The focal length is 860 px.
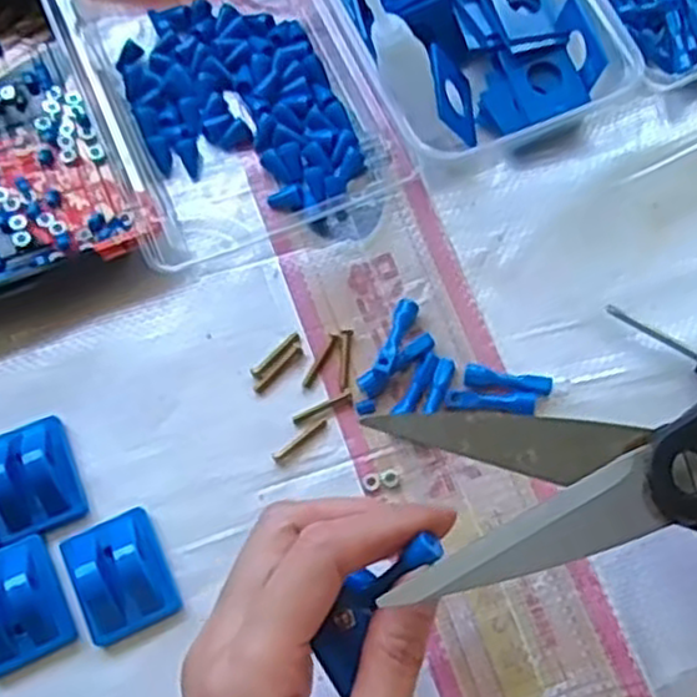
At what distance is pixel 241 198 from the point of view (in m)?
0.41

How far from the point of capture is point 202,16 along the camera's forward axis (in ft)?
1.46

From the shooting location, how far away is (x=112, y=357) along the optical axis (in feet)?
1.27

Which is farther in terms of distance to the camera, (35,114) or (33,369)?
(35,114)

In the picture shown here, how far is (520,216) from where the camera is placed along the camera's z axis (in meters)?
0.39

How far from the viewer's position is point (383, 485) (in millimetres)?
353

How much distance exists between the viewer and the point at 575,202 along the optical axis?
1.293ft

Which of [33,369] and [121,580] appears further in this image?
[33,369]

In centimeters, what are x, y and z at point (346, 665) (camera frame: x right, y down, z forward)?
(0.0, 9.4, 25.5)

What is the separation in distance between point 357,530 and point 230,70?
263 mm

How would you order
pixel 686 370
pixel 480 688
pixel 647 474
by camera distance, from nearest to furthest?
pixel 647 474, pixel 480 688, pixel 686 370

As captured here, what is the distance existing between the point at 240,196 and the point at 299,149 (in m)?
0.04

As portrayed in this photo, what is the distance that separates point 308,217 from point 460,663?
205 millimetres

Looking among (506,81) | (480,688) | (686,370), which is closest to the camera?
(480,688)

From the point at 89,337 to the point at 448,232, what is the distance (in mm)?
163

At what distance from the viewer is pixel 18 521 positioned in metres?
0.36

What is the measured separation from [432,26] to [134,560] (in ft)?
0.90

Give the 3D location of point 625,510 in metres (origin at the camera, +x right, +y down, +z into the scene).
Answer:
(0.088, 0.052, 0.263)

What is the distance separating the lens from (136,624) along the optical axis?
1.111 feet

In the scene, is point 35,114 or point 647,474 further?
point 35,114

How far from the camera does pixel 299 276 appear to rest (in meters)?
0.39

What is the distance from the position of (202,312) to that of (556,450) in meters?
0.18

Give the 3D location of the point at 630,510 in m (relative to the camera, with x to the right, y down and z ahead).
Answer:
(0.090, 0.052, 0.263)
